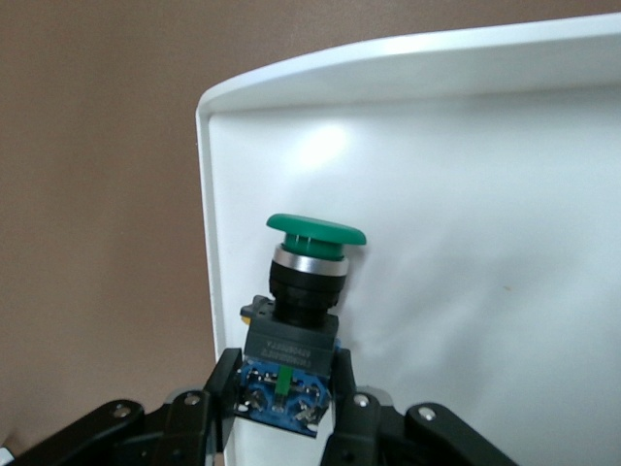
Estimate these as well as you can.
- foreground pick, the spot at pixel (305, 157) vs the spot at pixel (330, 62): The spot at pixel (330, 62).
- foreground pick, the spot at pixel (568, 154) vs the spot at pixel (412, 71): The spot at pixel (412, 71).
